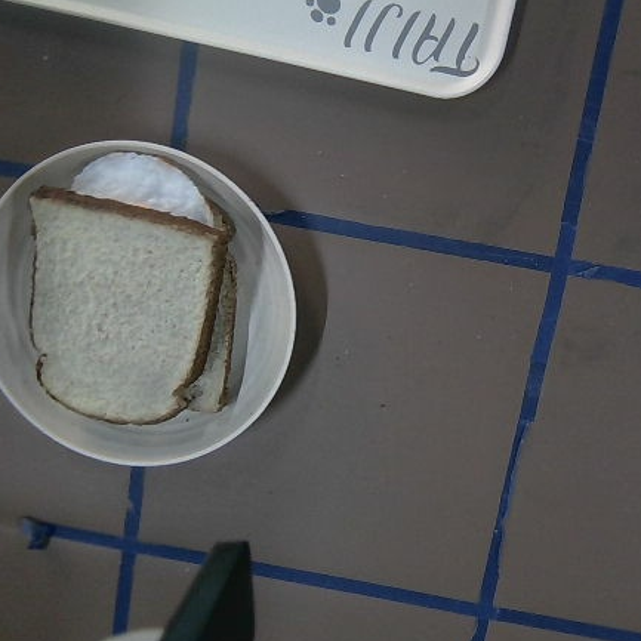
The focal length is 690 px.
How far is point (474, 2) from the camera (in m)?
0.401
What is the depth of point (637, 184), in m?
0.415
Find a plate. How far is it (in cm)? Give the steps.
Location: (265, 319)
Opposite edges: (133, 141), (133, 464)
Size in the image = 464 - 141 = 323 px
Real size ~ 20.1 cm
Distance = focal length * real size / size in the image = 690 * 20.1 / 323 = 42.9 cm
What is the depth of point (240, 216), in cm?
41.8
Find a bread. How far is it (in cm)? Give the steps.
Location: (128, 276)
Opposite edges: (33, 295), (212, 329)
Size in the image = sqrt((212 - 33)**2 + (329 - 295)**2) = 182 px
Real size ~ 10.7 cm
Distance = focal length * real size / size in the image = 690 * 10.7 / 182 = 40.6 cm
